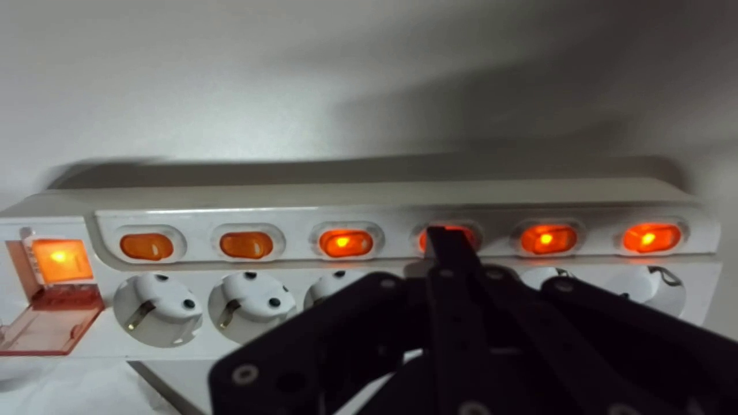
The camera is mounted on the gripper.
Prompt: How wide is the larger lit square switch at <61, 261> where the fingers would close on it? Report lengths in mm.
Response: approx. 23 mm

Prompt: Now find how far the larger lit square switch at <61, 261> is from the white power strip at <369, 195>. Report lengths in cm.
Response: approx. 13.6 cm

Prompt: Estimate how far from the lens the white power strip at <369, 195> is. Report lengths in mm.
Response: approx. 183 mm

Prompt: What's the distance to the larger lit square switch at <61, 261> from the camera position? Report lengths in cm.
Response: approx. 18.3 cm

